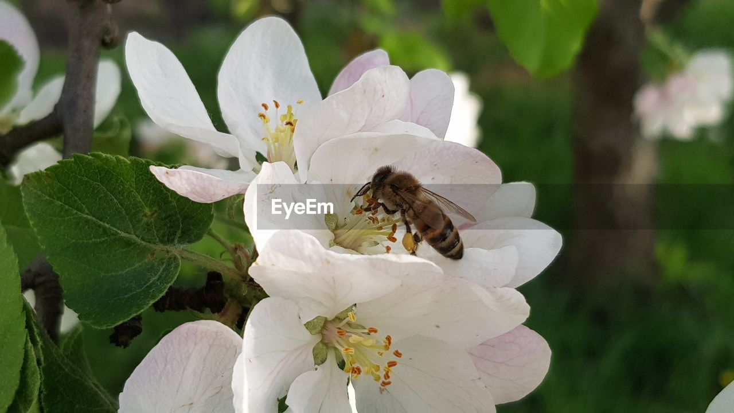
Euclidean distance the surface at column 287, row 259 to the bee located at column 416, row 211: 3.3 cm.
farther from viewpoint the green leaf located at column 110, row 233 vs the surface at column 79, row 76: The surface at column 79, row 76.
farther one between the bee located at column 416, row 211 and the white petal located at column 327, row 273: The bee.
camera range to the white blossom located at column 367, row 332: 14.0 cm.
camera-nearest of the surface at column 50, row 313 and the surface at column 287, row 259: The surface at column 287, row 259.
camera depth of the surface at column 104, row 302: 13.2 cm.
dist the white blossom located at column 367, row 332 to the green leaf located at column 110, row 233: 3.6 cm.
